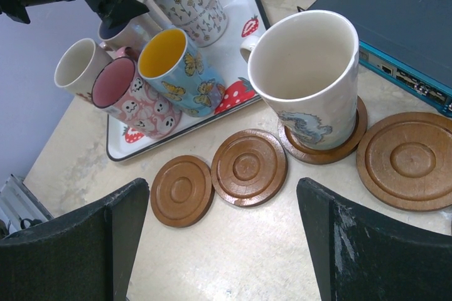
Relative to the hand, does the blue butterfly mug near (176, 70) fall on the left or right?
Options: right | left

left

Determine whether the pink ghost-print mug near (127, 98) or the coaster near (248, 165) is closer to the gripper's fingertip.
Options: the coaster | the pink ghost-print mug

the coaster

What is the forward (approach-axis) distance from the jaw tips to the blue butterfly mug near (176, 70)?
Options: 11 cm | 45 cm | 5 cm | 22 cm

22 cm

